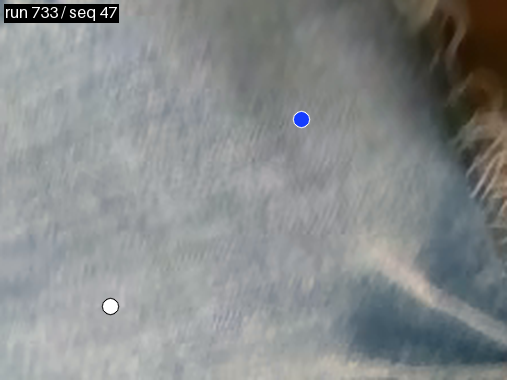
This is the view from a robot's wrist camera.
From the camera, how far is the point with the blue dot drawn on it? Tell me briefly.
Somewhere near 14.9 centimeters.
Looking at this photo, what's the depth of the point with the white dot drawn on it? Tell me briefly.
Close to 16.6 centimeters.
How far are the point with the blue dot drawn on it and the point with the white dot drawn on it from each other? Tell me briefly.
approx 6.0 centimeters
